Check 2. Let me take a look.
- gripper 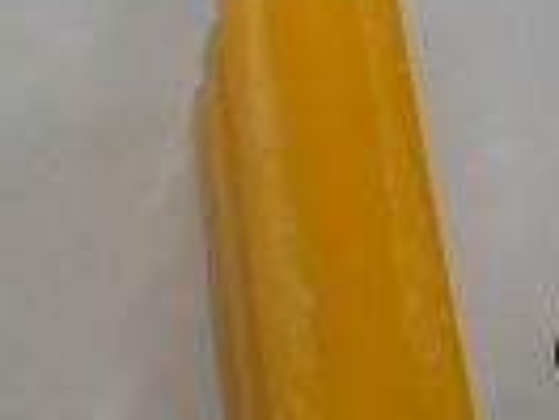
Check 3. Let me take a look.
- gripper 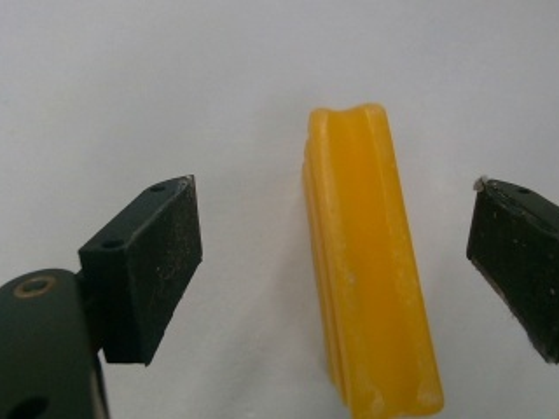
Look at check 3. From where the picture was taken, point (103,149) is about 21.2 centimeters away.
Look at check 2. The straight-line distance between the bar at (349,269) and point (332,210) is 1.0 centimeters.
